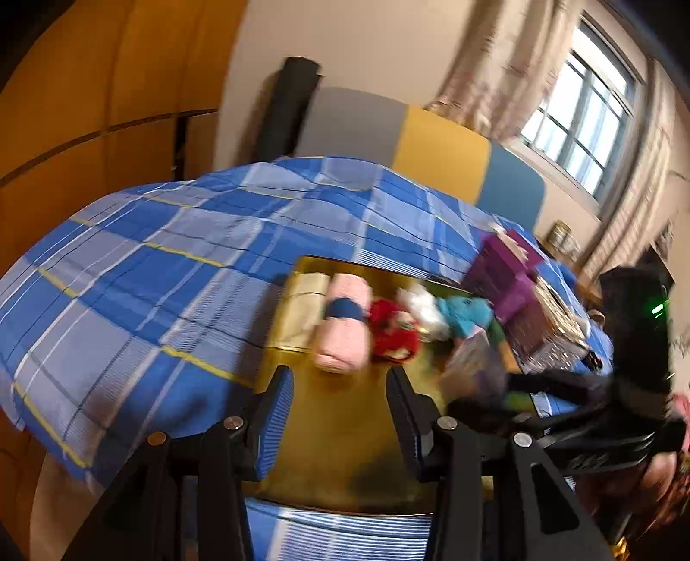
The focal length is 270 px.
What's the depth to the spot at (193, 302)? (in centimeters) Round it. Write numbers in words. twenty-nine centimetres
How much distance lies between the beige cloth near (302, 302) and the spot at (169, 158), point to point? (in centimeters) Round it. Write numbers in words. ninety-nine centimetres
Camera distance of the spot at (359, 349)? (in centimeters) Round it. Write numbers in words. twenty-five centimetres
Need to know the nearer one: the purple box near (505, 272) or the spot at (544, 192). the purple box near (505, 272)
Find the blue plaid cover and give the pixel. (173, 276)
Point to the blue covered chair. can't see any blue covered chair
